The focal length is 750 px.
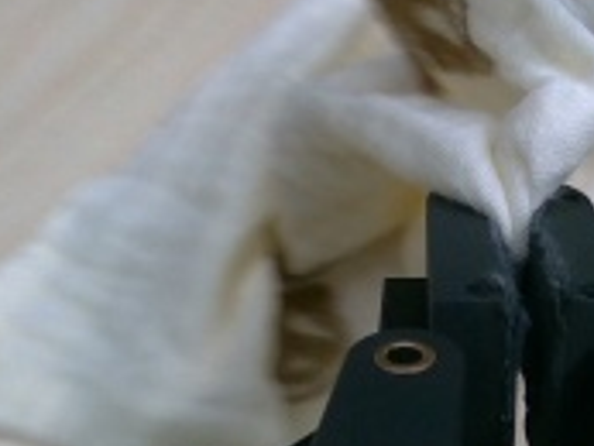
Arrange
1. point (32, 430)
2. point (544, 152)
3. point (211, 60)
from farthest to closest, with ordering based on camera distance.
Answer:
point (211, 60), point (32, 430), point (544, 152)

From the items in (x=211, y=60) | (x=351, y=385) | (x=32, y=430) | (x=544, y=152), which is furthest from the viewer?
(x=211, y=60)

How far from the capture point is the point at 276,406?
170mm

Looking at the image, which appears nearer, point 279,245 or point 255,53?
point 279,245

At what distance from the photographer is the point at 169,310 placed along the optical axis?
0.604ft

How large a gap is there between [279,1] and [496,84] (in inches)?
5.81

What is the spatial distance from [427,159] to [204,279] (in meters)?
0.094

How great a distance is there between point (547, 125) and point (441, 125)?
0.65 inches

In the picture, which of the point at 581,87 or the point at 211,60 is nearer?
the point at 581,87

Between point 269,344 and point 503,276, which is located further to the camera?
point 269,344

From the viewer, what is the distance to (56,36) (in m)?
0.234

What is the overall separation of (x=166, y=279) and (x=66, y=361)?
0.028 m

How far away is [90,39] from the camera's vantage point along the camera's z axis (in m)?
0.233

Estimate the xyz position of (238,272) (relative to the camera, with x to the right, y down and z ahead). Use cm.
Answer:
(-1.3, 1.2, 18.6)

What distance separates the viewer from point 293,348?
17.6 cm

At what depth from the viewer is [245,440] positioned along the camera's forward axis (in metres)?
0.167

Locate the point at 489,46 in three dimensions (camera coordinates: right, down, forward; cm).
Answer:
(2.9, -2.6, 10.7)

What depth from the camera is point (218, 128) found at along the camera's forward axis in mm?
213

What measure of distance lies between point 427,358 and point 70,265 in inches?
5.37

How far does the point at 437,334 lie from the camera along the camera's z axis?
0.074 m

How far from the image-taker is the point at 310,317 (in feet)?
0.586

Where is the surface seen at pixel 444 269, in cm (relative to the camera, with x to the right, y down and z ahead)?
(1.7, 0.5, 8.4)

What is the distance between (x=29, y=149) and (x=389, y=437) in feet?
0.563
